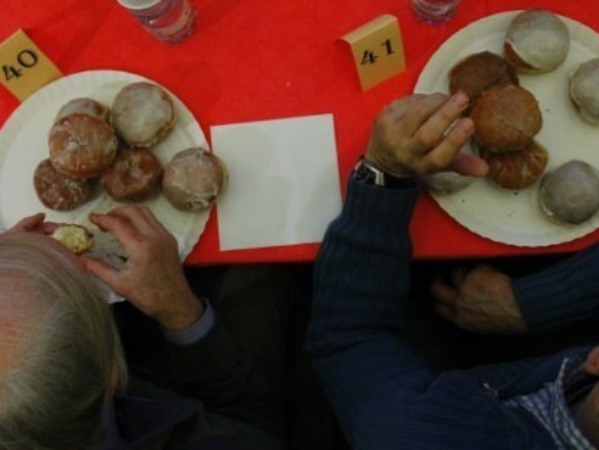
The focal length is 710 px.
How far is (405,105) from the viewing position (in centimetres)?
92

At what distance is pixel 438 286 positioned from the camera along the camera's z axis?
1176mm

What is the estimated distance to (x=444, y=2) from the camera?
0.99 metres

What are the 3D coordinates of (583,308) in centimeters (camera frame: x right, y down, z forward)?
(41, 12, 103)

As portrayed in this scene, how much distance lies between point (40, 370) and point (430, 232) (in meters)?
0.57

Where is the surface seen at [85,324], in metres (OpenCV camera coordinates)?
(-0.22, 0.10, 0.71)

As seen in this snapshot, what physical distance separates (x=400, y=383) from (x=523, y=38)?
0.50 metres

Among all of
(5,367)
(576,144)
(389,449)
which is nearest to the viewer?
(5,367)

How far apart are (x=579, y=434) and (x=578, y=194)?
36 centimetres

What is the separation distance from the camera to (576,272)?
100 centimetres

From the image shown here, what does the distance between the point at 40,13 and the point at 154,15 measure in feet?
0.79

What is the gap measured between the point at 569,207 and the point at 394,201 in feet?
0.78

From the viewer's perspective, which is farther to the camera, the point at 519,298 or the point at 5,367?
the point at 519,298

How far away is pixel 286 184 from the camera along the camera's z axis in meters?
1.03

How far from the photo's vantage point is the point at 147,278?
95cm

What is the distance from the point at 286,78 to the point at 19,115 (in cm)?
40

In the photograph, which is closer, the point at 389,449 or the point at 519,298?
the point at 389,449

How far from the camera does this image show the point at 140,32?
42.7 inches

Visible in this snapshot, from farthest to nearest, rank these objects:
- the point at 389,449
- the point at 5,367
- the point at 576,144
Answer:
the point at 576,144 > the point at 389,449 > the point at 5,367

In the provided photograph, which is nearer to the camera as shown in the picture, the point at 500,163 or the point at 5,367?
the point at 5,367

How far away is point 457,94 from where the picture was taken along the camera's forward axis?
0.89 metres

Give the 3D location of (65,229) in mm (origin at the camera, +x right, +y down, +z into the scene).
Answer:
(-324, 6, 970)

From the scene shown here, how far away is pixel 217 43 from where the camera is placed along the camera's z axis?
1.08 m
